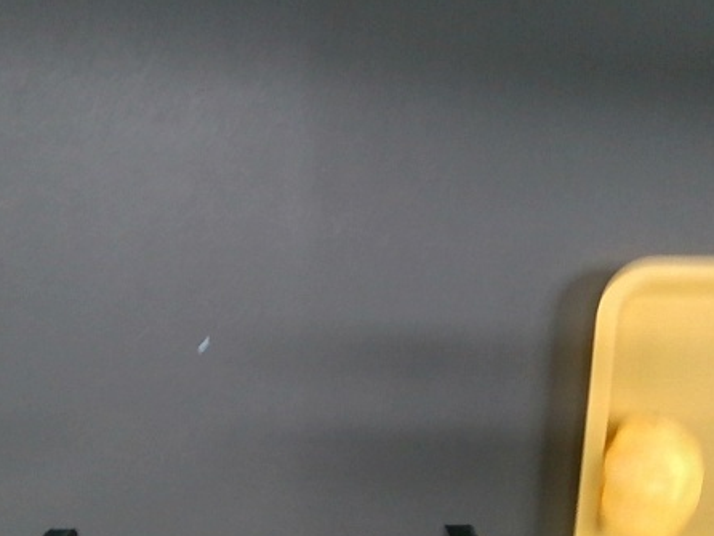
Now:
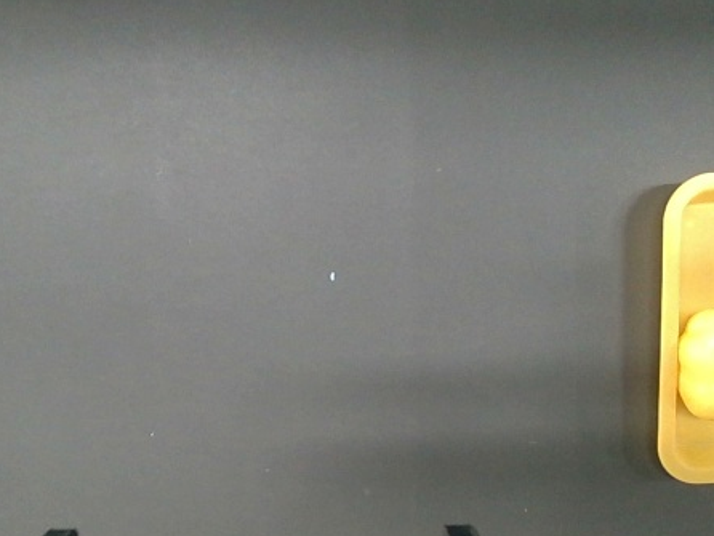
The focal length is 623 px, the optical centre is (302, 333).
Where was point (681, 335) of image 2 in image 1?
[608, 444]
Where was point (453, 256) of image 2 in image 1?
[349, 331]
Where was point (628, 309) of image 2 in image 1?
[551, 408]
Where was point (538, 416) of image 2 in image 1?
[438, 523]
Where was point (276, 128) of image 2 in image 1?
[142, 161]
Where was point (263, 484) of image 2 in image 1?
out of view
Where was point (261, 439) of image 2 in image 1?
[111, 526]
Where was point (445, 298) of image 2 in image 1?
[337, 379]
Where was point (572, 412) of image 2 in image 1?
[478, 520]
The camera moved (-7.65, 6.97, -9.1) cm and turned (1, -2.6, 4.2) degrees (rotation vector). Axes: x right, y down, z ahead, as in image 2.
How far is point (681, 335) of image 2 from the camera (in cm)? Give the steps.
Same point in image 1: (608, 444)
Lens distortion: small
Corrected for the turn = (608, 444) rotated by (-1, 2.6, -4.2) degrees = (653, 434)
Parallax in y = 434 - 335 = 99 px
Pixels from centre = 434 - 333 = 101 px
Depth = (focal length * move down - pixels from centre * move ahead) / parallax = (623 * 6.97 - 101 * (-9.1)) / 99 = (4342.31 - (-919.1)) / 99 = 5261.41 / 99 = 53.1 cm
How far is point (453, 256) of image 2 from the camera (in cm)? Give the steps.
Same point in image 1: (349, 331)
Lens distortion: small
Corrected for the turn = (349, 331) rotated by (-1, 2.6, -4.2) degrees = (378, 337)
Parallax in y = 337 - 256 = 81 px
Pixels from centre = 337 - 333 = 4 px
Depth = (focal length * move down - pixels from centre * move ahead) / parallax = (623 * 6.97 - 4 * (-9.1)) / 81 = (4342.31 - (-36.4)) / 81 = 4378.71 / 81 = 54.1 cm
